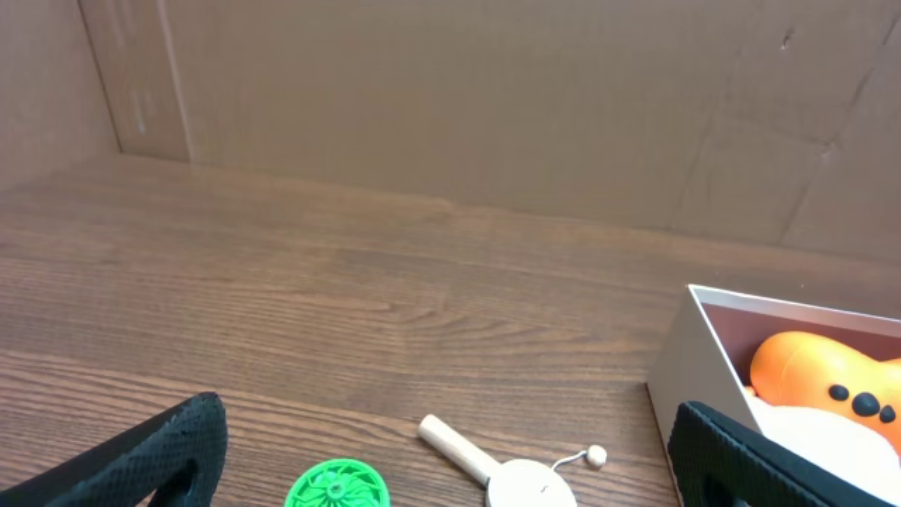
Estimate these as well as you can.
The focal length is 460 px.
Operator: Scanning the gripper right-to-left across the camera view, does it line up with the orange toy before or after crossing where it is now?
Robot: before
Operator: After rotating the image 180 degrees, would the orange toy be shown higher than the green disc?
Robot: no
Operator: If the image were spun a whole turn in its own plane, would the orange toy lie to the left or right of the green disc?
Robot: right
